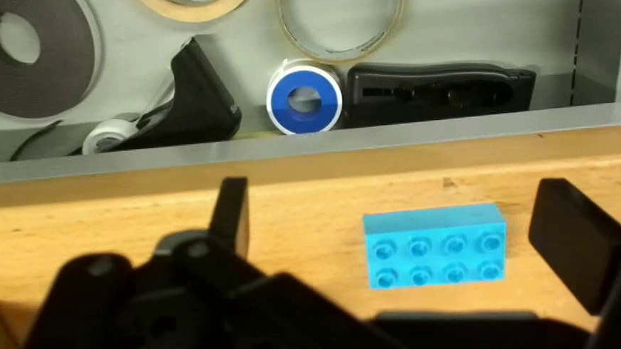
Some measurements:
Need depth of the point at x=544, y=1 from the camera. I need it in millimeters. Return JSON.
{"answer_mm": 384}
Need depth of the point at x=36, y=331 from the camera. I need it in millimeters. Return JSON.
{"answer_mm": 86}
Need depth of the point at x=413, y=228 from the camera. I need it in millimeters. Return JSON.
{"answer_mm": 264}
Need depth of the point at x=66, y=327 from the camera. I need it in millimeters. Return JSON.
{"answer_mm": 87}
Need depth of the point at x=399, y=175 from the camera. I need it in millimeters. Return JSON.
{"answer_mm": 272}
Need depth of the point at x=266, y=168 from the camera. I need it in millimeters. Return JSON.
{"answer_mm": 301}
